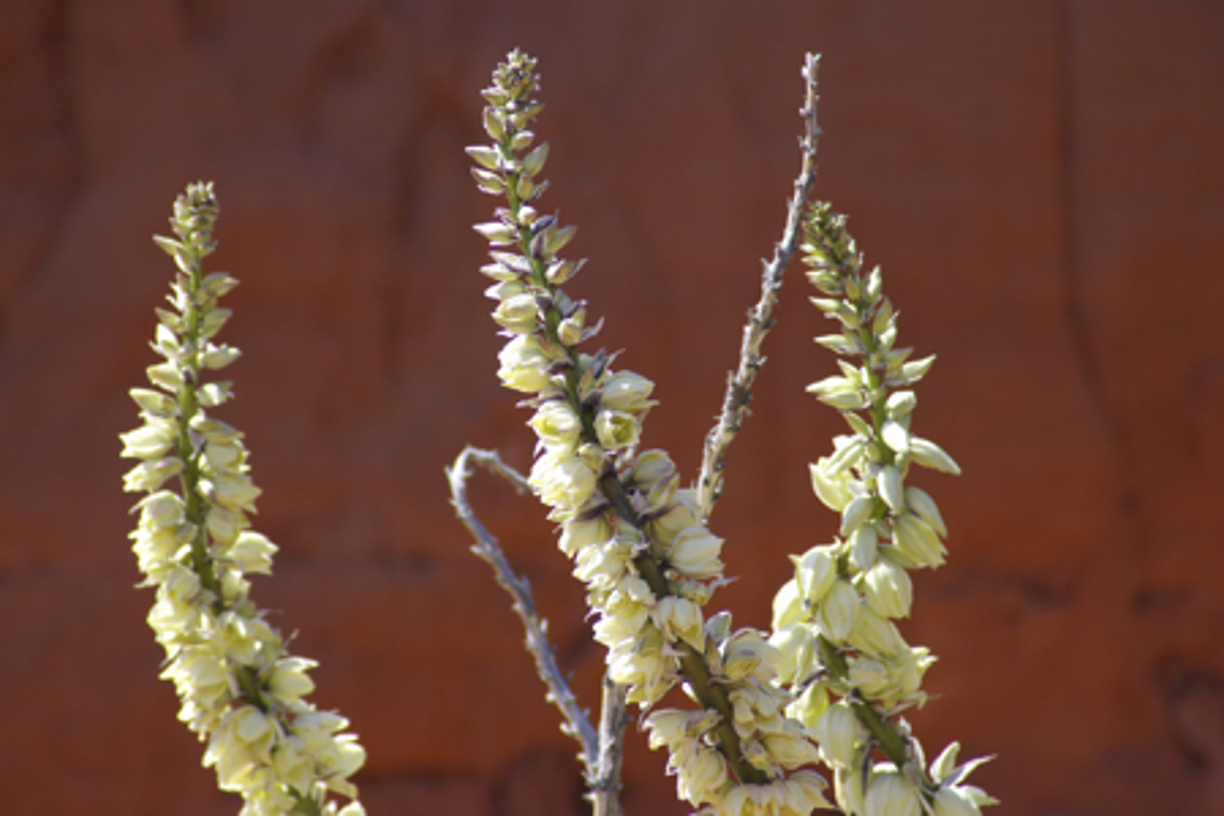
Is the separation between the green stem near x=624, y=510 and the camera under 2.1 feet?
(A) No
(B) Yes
A
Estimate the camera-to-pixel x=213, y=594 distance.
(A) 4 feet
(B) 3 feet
A
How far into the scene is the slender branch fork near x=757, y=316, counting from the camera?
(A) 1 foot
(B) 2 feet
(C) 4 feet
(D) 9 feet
C
